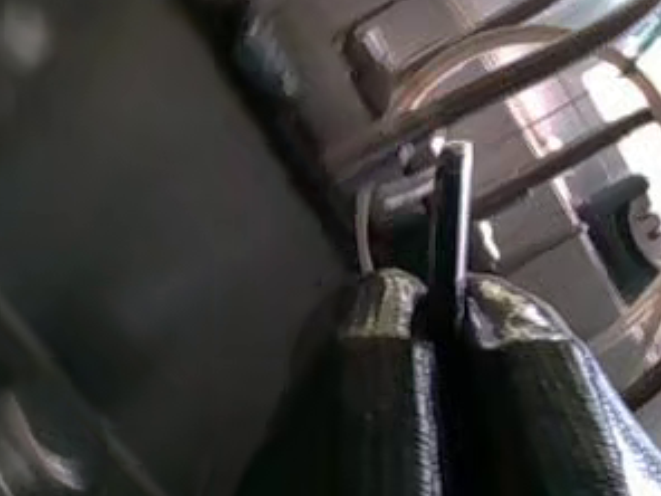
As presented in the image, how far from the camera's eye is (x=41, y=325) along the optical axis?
24.04 inches

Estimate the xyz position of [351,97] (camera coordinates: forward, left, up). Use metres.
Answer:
(0.572, -0.014, 0.096)

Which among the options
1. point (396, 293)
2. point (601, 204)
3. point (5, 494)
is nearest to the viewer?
point (396, 293)

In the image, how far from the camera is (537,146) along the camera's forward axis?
1.915ft

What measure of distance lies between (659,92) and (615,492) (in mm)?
554

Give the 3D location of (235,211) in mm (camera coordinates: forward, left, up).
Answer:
(575, 61, 23)

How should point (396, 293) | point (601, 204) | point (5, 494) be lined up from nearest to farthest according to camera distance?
point (396, 293), point (5, 494), point (601, 204)

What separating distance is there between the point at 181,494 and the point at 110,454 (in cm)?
6.1

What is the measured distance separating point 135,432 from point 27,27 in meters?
0.297

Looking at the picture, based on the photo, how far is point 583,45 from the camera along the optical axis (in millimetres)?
407

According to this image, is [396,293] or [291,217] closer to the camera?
[396,293]

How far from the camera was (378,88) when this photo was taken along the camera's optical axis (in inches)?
21.85

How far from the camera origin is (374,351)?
0.073 metres

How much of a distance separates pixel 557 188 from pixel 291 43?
0.202m

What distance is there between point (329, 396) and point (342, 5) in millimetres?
534

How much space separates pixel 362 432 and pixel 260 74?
494mm

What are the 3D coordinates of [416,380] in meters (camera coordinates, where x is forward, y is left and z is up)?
(0.071, -0.007, -0.011)

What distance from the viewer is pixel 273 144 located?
0.559m

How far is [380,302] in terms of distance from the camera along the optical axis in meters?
0.085

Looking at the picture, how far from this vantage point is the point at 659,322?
0.564 meters

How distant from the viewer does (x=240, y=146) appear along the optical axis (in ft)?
1.837

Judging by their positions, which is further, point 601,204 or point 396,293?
point 601,204
